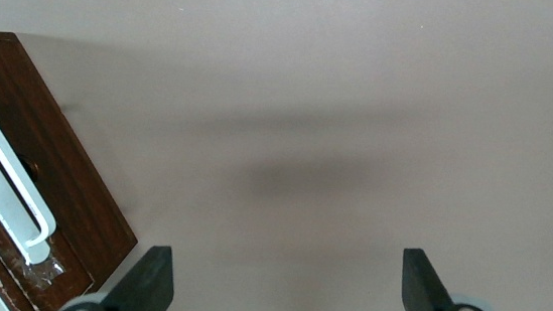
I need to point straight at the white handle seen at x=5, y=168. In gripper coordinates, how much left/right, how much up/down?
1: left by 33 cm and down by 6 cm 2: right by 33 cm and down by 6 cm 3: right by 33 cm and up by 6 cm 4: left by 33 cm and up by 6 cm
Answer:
1
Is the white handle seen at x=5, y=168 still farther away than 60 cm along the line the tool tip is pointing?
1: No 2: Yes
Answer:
1
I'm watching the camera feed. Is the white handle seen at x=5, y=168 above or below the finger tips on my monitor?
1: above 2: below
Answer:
1
